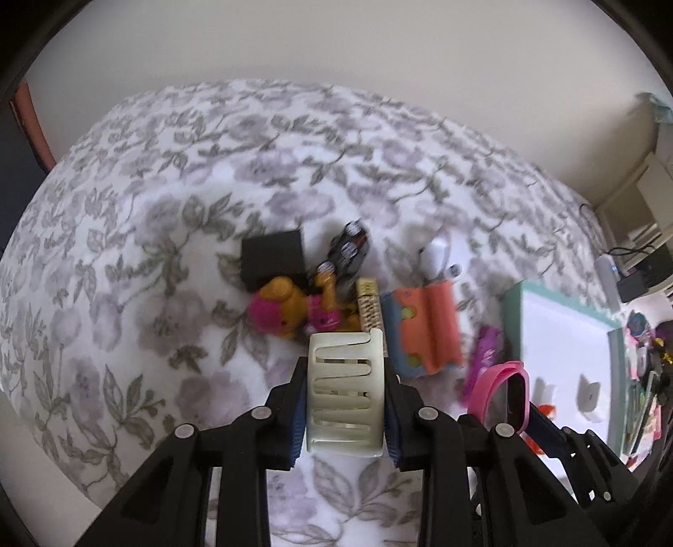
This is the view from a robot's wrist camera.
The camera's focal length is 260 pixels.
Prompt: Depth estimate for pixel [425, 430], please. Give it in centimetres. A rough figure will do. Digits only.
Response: 7

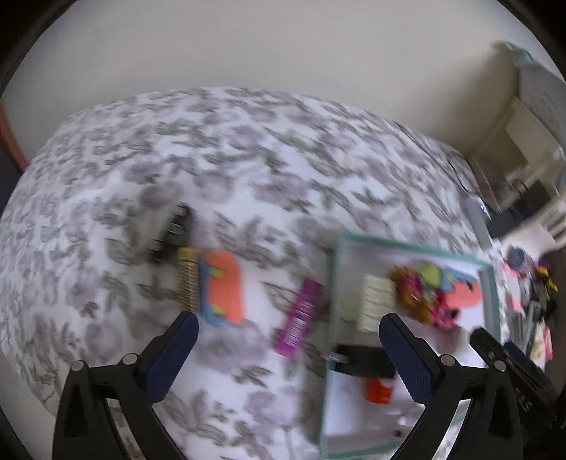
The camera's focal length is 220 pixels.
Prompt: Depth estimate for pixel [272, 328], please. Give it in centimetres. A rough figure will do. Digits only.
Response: 20

